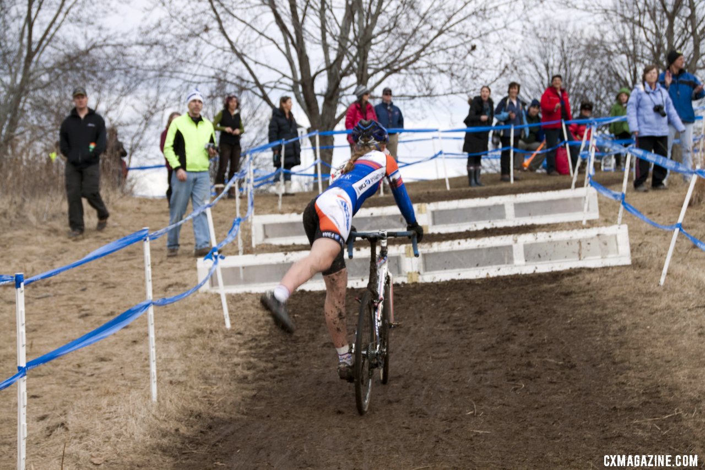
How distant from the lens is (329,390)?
270 inches

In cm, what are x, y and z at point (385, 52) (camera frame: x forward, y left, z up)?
(2302, -90, 500)

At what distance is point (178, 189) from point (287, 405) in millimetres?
6021

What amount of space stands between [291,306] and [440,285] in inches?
73.7

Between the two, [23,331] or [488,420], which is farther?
[488,420]

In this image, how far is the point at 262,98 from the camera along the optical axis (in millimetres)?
24984

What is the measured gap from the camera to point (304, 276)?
5402mm

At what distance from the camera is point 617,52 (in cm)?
2980

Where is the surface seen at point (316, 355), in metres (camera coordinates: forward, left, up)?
(8.04, 0.34, -1.15)

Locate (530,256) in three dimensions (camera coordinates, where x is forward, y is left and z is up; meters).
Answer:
(10.45, -2.21, -0.27)

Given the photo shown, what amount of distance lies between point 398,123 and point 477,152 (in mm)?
1892

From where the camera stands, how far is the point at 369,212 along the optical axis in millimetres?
12930

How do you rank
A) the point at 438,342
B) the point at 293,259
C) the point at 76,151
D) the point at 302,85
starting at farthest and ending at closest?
the point at 302,85 > the point at 76,151 > the point at 293,259 > the point at 438,342

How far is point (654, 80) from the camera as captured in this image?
43.5 feet

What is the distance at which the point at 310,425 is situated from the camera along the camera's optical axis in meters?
5.95

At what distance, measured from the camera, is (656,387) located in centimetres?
618

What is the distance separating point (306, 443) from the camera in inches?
219

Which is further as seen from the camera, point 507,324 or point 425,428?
point 507,324

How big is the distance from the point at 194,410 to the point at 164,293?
4.23m

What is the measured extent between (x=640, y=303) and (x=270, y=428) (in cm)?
422

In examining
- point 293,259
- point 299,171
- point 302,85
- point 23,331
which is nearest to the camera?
point 23,331

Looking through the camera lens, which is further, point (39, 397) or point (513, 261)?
point (513, 261)

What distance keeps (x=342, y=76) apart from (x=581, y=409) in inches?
759
